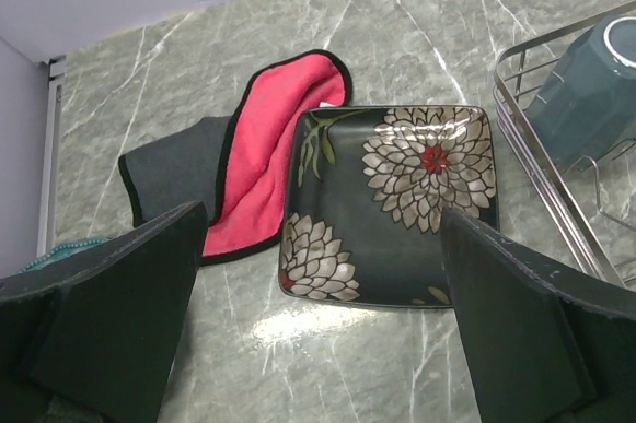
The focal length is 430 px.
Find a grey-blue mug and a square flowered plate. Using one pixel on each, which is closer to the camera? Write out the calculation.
Grey-blue mug: pixel (601, 94), depth ≈ 29.8 cm
Square flowered plate: pixel (376, 172), depth ≈ 42.8 cm
Compare the depths: 29.8 < 42.8
Closer: grey-blue mug
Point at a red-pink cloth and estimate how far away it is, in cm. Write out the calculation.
Position in the image: (292, 86)
Opposite edges: (213, 262), (319, 50)
Size in pixels = √((319 - 213)² + (262 - 50)²) = 237 px
Real size ≈ 24.8 cm
Depth = focal length · real size / size in pixels = 430 · 24.8 / 237 = 45.0 cm
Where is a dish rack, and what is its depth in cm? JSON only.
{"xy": [619, 209], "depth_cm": 38.6}
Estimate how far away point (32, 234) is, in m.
0.50
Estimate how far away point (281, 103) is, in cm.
45.3
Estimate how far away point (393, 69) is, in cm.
48.3
